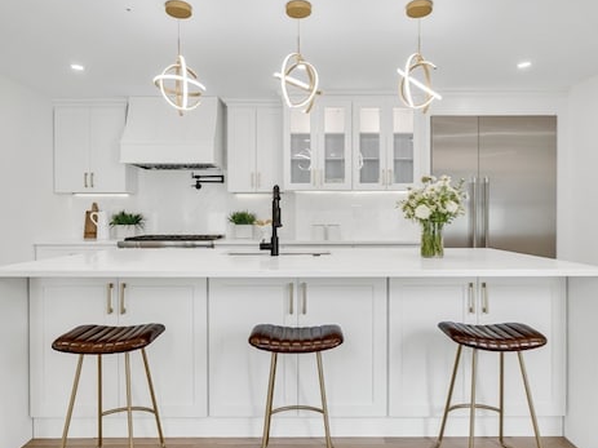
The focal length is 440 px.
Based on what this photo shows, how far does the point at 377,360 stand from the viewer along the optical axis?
86.2 inches

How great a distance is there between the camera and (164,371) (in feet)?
7.11

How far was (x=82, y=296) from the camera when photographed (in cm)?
216

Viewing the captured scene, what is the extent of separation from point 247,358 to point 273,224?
72cm

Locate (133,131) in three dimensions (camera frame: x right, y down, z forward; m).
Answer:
(-1.65, -0.92, 4.40)

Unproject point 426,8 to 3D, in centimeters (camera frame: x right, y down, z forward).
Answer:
(74, -125, 263)

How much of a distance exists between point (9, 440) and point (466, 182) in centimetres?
413

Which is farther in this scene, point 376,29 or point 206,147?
point 206,147

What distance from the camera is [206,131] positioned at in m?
4.37

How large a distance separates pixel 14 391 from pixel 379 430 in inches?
70.4

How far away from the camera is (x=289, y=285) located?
7.11 ft

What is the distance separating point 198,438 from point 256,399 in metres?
0.37

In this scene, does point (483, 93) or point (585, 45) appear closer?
point (585, 45)

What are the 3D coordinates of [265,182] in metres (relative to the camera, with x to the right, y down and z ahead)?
(-0.35, -0.42, 4.57)

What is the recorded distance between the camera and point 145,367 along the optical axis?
1982mm

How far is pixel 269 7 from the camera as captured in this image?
8.83 ft

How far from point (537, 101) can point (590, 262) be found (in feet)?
5.37

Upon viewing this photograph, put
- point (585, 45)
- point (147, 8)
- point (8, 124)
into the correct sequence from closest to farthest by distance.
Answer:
1. point (147, 8)
2. point (585, 45)
3. point (8, 124)

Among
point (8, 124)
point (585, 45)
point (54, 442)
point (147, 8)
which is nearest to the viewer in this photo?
point (54, 442)

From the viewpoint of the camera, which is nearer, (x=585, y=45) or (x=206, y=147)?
(x=585, y=45)

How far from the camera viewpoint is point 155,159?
14.3 feet

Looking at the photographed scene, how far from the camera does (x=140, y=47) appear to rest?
3.28 meters

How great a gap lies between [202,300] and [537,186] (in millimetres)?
3720
